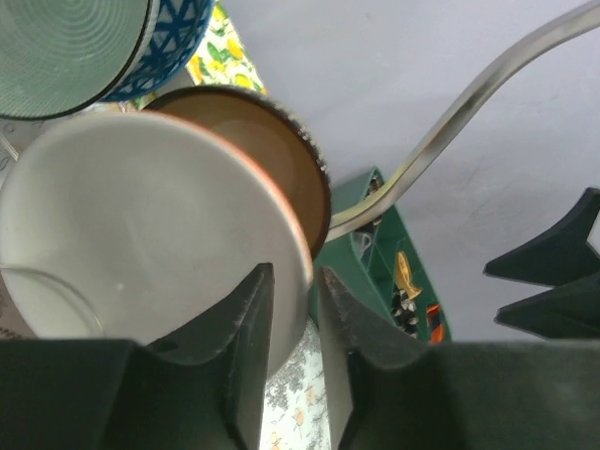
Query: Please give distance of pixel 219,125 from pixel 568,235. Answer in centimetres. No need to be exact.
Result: My estimate is 34 centimetres.
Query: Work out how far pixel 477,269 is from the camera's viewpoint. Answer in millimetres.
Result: 599 millimetres or so.
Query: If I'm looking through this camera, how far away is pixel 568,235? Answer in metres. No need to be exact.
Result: Roughly 0.36 metres from the viewpoint.
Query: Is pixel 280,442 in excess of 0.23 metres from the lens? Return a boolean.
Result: True
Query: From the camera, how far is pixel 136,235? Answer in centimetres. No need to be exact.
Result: About 14 centimetres from the camera.
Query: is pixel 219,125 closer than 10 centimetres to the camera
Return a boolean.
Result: False
